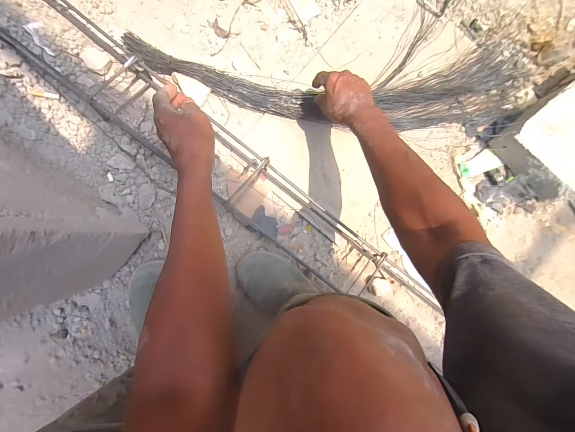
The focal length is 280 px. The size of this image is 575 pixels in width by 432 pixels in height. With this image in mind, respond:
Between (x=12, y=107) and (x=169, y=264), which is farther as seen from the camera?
(x=12, y=107)

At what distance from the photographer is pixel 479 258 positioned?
0.835 feet

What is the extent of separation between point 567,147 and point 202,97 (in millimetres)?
760

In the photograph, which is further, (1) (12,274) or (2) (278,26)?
(2) (278,26)

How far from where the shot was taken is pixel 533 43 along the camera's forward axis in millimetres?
685

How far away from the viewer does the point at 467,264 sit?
254 millimetres

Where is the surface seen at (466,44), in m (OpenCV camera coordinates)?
(0.426, -0.408, 0.656)

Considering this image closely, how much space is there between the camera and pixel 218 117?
579 mm

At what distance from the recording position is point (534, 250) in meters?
0.649

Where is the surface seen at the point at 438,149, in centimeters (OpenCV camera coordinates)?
(35.5, -15.5, 64.6)

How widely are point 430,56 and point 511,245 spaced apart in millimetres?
475

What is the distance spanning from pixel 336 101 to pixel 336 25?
0.974 ft

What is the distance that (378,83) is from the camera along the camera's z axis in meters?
0.630

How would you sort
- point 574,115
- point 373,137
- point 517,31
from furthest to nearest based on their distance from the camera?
point 517,31, point 574,115, point 373,137

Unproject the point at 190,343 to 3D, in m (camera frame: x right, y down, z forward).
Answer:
(-0.083, 0.109, 0.235)

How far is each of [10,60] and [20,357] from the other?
512mm

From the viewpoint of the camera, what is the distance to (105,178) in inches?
20.26

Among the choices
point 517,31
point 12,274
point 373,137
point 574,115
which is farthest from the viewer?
point 517,31

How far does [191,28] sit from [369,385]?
0.682 m

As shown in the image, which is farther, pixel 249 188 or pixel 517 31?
pixel 517 31

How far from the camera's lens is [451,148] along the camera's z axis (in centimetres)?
65.5

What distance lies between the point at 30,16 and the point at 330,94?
55.0 cm

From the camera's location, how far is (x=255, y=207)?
0.578 m
